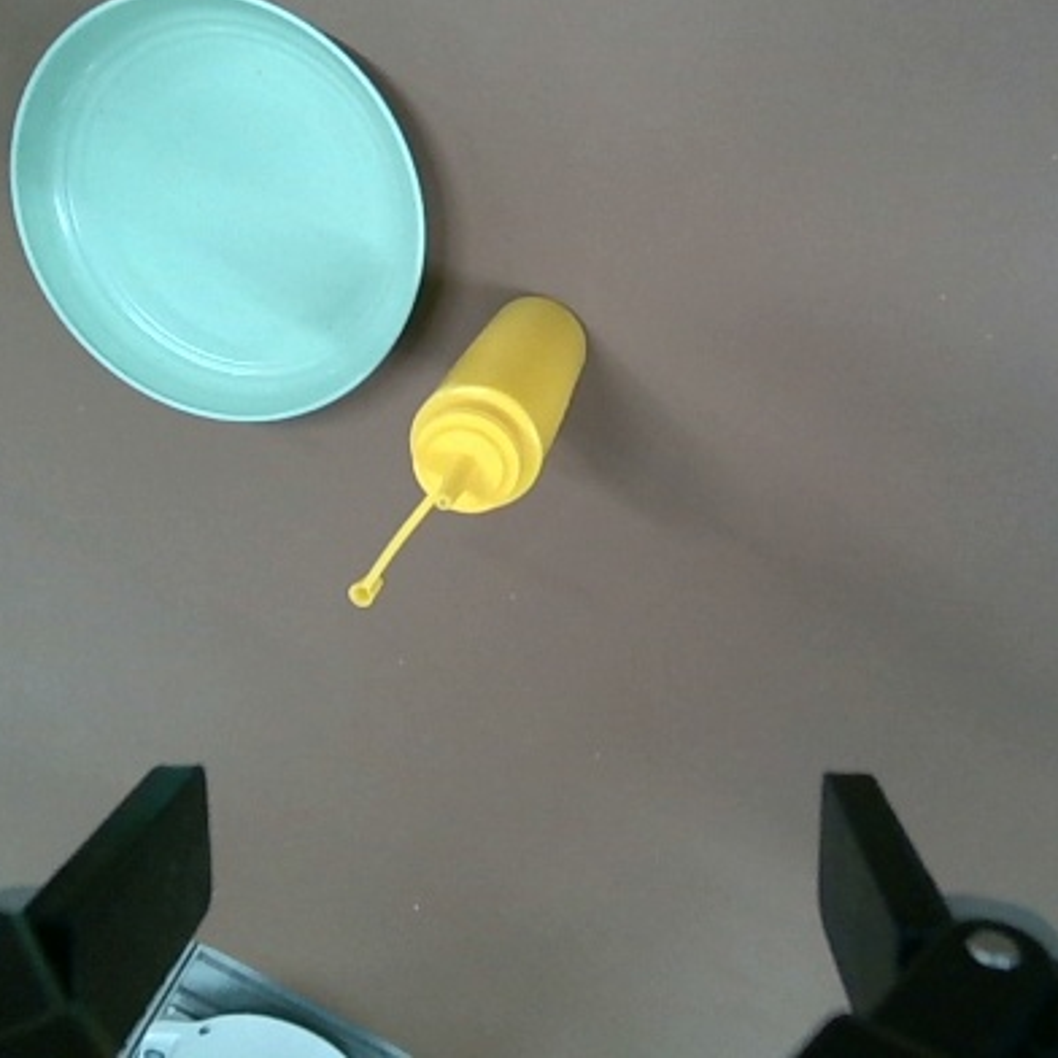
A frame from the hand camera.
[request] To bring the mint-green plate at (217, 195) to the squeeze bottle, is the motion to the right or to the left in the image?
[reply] right
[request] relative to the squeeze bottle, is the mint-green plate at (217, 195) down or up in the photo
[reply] up
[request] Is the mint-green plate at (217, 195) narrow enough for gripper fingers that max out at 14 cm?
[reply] no
